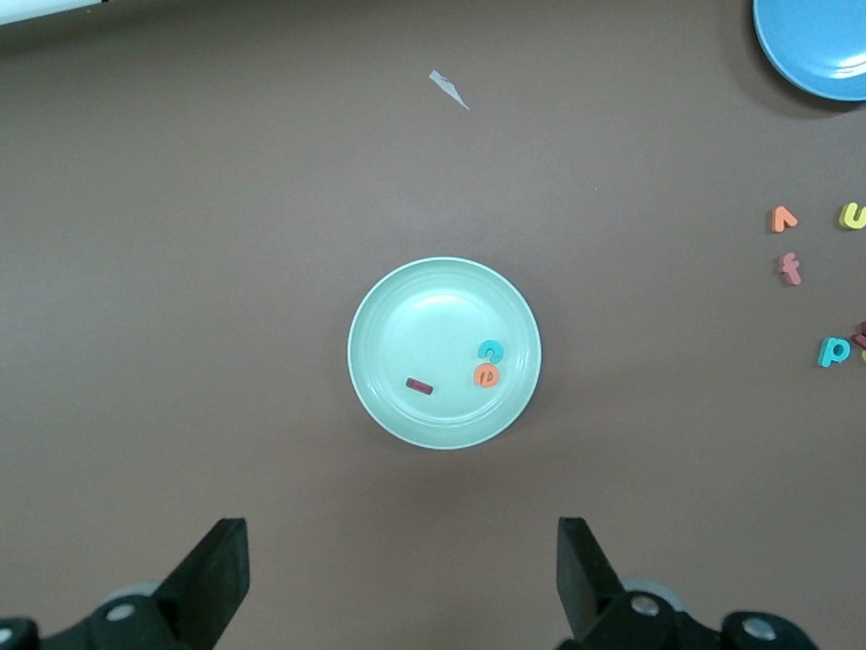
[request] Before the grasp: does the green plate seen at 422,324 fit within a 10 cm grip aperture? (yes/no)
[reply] No
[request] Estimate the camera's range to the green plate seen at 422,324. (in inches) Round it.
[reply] 22 in
